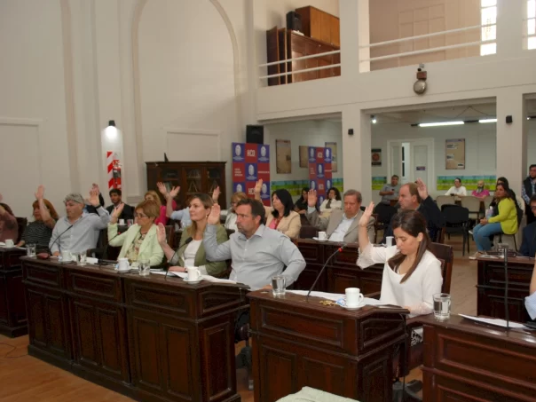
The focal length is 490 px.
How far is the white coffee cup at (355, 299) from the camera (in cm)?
245.3
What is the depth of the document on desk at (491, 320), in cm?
216.6
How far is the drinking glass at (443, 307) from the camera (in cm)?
222.9
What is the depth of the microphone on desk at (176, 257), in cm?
423.2
